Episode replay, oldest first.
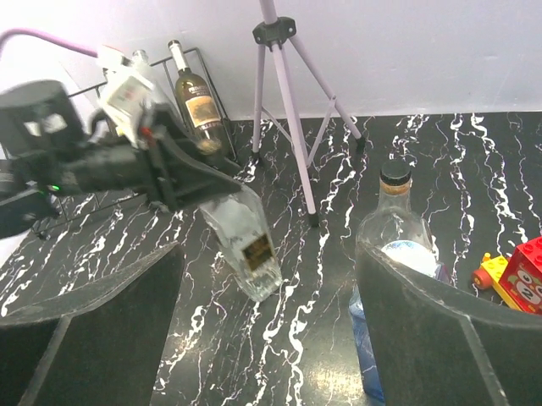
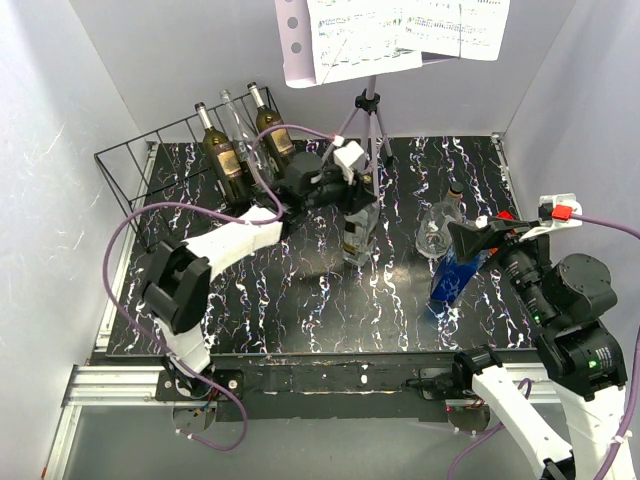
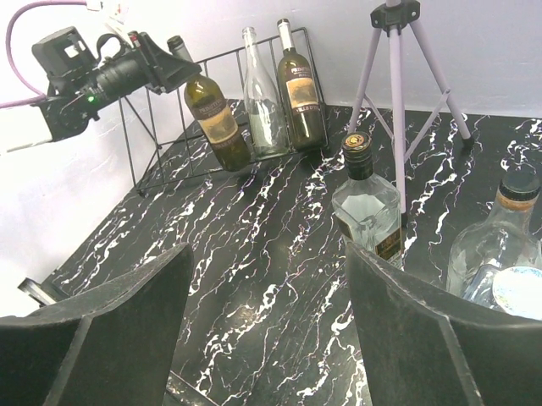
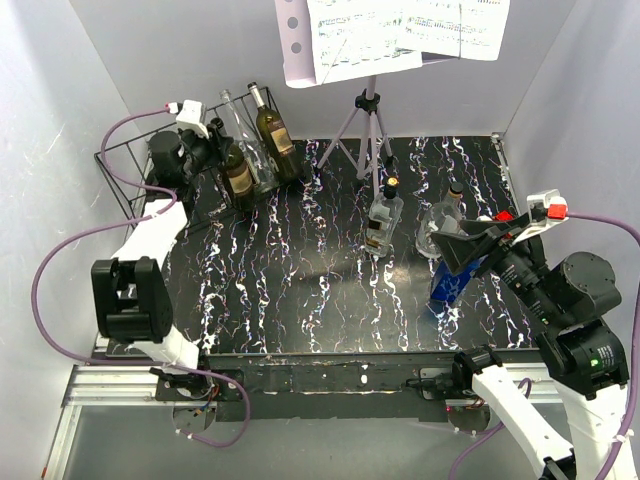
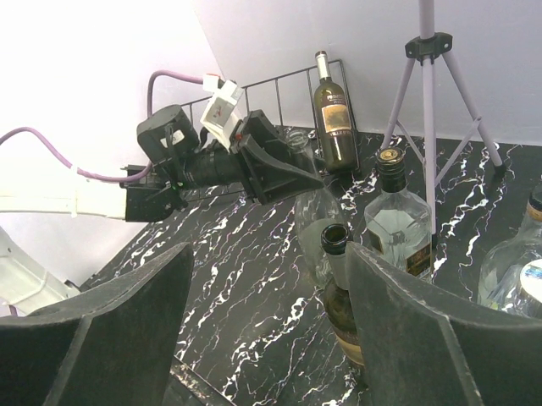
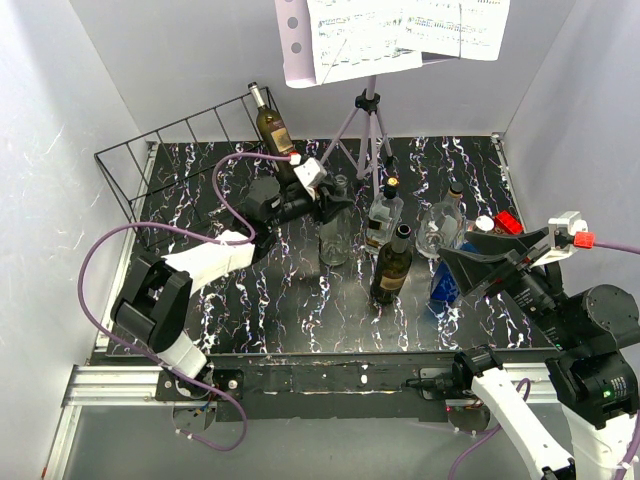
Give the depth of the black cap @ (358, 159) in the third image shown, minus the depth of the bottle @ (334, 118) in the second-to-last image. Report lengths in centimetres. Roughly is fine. -41 centimetres
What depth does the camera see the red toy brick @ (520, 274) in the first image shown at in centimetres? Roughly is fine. 39 centimetres
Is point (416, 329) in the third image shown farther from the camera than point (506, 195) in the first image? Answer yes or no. No
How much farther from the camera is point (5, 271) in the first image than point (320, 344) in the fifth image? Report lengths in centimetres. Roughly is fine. 21 centimetres
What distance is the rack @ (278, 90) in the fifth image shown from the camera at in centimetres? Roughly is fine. 95 centimetres
